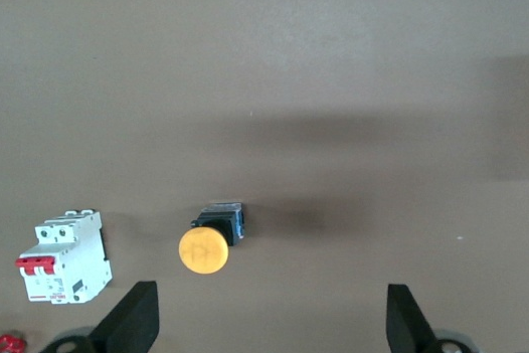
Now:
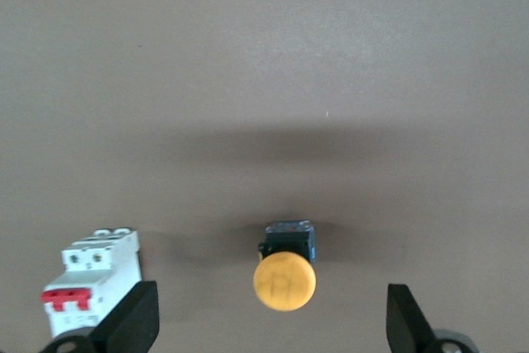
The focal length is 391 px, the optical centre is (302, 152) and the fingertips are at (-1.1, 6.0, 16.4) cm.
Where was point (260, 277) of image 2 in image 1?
[183, 246]
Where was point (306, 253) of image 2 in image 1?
[228, 229]
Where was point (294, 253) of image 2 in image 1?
[211, 228]
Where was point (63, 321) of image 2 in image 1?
[34, 282]
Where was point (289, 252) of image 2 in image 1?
[207, 228]
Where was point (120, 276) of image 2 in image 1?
[82, 248]
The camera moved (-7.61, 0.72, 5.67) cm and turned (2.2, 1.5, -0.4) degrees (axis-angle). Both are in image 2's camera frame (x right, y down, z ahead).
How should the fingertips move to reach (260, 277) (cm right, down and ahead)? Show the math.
In image 1: (183, 246)
Lens distortion: small
Without the rotation = (183, 246) rotated by (-2.2, -1.5, 0.4) degrees = (170, 262)
Parallax in x = 170 - 260 = -90 px
Pixels from centre = 170 - 302 = -132 px
Depth = (focal length * move right - pixels from centre * move ahead) / parallax = (391 * (-7.61) - (-132) * 5.67) / (-90) = (-2975.51 - (-748.44)) / (-90) = -2227.07 / (-90) = 24.7 cm
Right of the camera = (x - centre x) * depth / focal length = (260 - 302) * 24.7 / 391 = -2.7 cm
Down from the camera = (y - centre y) * depth / focal length = (277 - 152) * 24.7 / 391 = 7.9 cm
Offset = (right, down, depth) - fingertips = (-2.7, 7.9, 24.7) - (-1.1, 6.0, 16.4) = (-1.6, 1.9, 8.3) cm
Between the fingers? no
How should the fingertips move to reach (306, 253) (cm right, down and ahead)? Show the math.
In image 1: (228, 229)
Lens distortion: small
Without the rotation = (228, 229) rotated by (-2.2, -1.5, 0.4) degrees = (216, 245)
Parallax in x = 216 - 306 = -90 px
Pixels from centre = 216 - 302 = -86 px
Depth = (focal length * move right - pixels from centre * move ahead) / parallax = (391 * (-7.61) - (-86) * 5.67) / (-90) = (-2975.51 - (-487.62)) / (-90) = -2487.89 / (-90) = 27.6 cm
Right of the camera = (x - centre x) * depth / focal length = (306 - 302) * 27.6 / 391 = 0.3 cm
Down from the camera = (y - centre y) * depth / focal length = (253 - 152) * 27.6 / 391 = 7.1 cm
Offset = (right, down, depth) - fingertips = (0.3, 7.1, 27.6) - (-1.1, 6.0, 16.4) = (1.4, 1.1, 11.2) cm
Between the fingers? no
